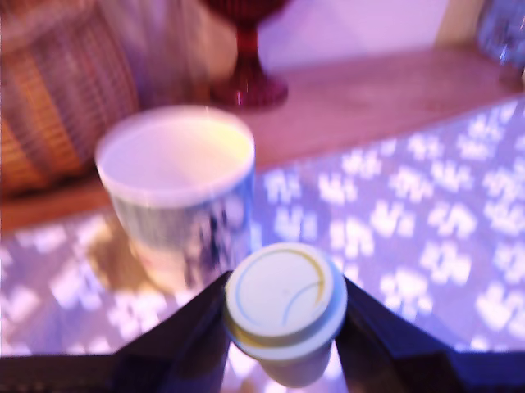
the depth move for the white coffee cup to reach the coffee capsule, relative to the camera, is closer
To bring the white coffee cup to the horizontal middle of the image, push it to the right.
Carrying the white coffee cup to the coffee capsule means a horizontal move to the right in the frame.
